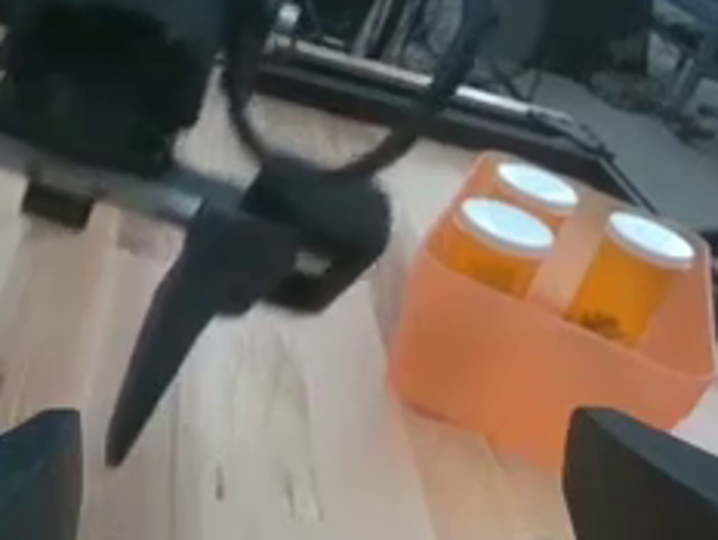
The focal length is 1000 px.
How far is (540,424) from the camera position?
43.6cm

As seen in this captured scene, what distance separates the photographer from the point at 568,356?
0.421m

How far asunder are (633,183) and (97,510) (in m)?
0.626

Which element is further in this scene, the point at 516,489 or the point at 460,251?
the point at 460,251

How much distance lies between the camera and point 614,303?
52.0 centimetres

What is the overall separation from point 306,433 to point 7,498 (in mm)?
323

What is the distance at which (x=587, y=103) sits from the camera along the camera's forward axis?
14.446 feet

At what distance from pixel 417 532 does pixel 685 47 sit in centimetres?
465.6

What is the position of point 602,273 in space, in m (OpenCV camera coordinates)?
(0.120, 0.002, 0.522)

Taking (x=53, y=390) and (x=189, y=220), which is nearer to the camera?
(x=189, y=220)

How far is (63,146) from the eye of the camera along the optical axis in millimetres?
281

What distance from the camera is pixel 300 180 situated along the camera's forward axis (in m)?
0.290

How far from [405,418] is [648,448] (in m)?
0.343

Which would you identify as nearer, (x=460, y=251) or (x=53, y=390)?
(x=53, y=390)

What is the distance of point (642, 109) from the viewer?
477.6cm

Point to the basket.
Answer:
(553,316)

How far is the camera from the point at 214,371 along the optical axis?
0.415 m

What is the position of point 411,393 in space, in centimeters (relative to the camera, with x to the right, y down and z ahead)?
(2.2, 5.4, 44.7)
